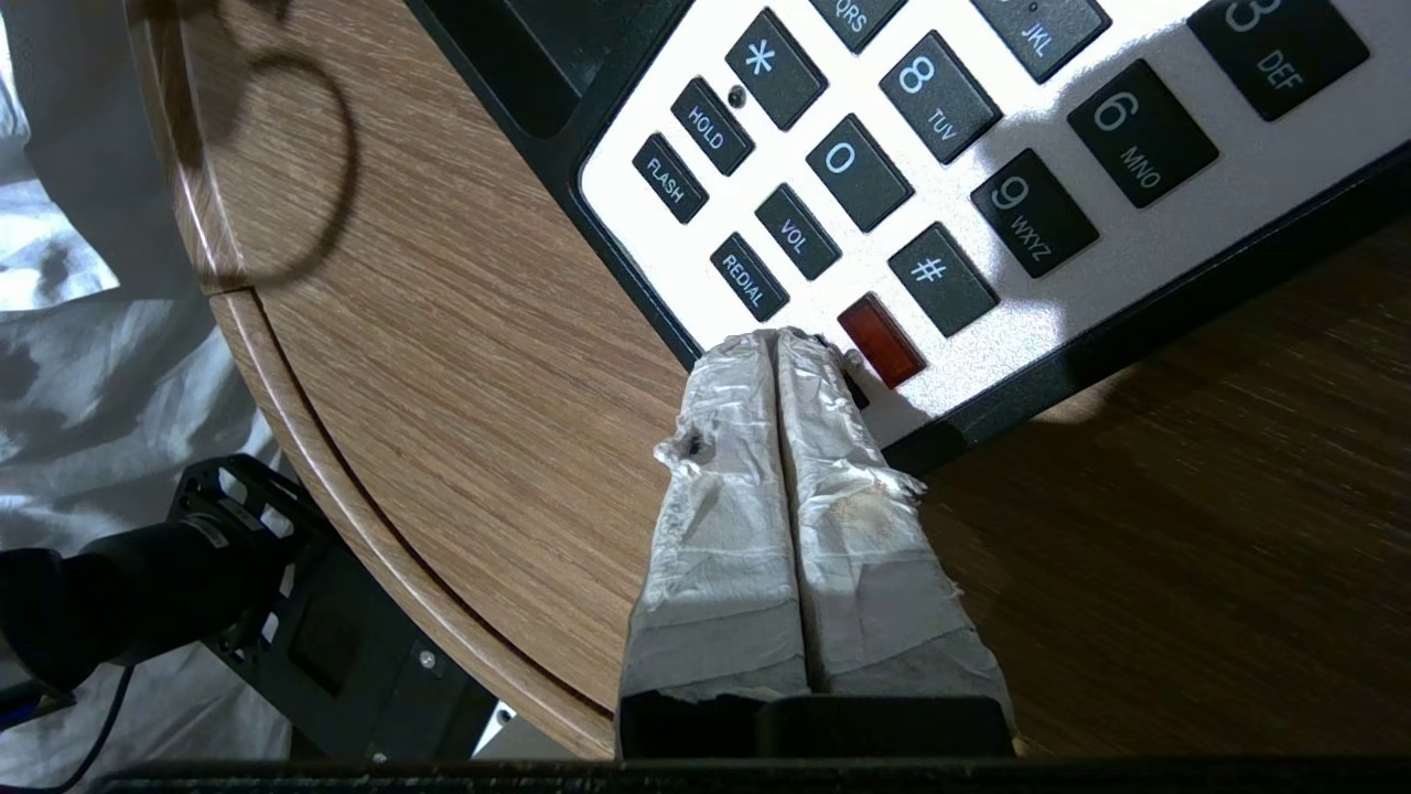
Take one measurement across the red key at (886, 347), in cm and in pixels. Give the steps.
Physical size ≈ 1.5 cm
Edges: (854, 304), (909, 377)
Size in pixels = √((909 − 854)² + (377 − 304)²) = 91 px
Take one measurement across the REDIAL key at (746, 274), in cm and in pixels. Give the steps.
Physical size ≈ 1.4 cm
Edges: (722, 245), (775, 311)
Size in pixels = √((775 − 722)² + (311 − 245)²) = 85 px
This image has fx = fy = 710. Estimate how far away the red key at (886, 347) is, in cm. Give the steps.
Distance = focal length × physical size / size in pixels = 710 × 1.5 / 91 = 11.7 cm
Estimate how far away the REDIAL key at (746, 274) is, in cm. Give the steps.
Distance = focal length × physical size / size in pixels = 710 × 1.4 / 85 = 11.7 cm
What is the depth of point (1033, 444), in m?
0.138
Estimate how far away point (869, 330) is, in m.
0.114
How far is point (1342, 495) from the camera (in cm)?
11.7
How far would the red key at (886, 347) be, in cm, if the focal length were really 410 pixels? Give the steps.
Distance = focal length × physical size / size in pixels = 410 × 1.5 / 91 = 6.8 cm
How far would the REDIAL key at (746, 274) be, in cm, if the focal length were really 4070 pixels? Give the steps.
Distance = focal length × physical size / size in pixels = 4070 × 1.4 / 85 = 67.0 cm
